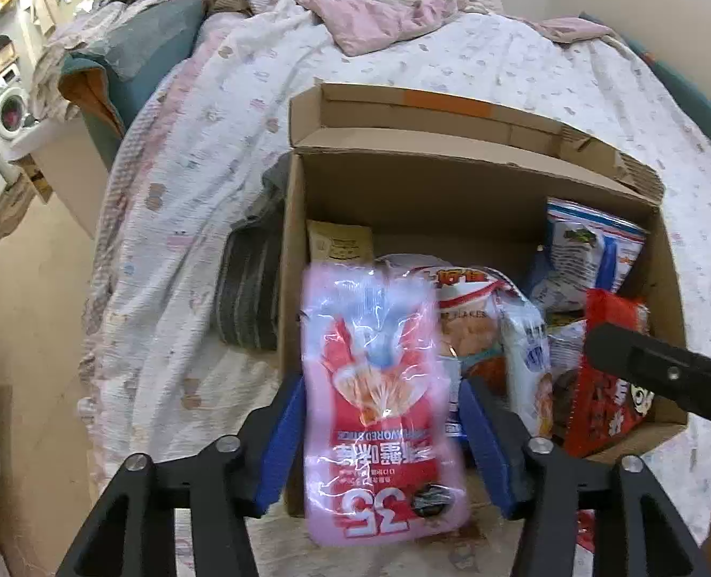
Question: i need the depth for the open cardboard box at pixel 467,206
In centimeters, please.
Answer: 21.1 cm

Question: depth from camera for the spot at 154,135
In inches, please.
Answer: 11.0 in

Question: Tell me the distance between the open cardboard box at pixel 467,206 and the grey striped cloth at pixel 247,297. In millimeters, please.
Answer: 167 mm

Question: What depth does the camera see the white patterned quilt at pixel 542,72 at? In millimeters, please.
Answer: 515 mm

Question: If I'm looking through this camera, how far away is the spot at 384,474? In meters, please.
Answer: 0.096 m

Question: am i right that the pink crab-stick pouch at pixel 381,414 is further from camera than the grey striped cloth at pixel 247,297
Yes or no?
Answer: No

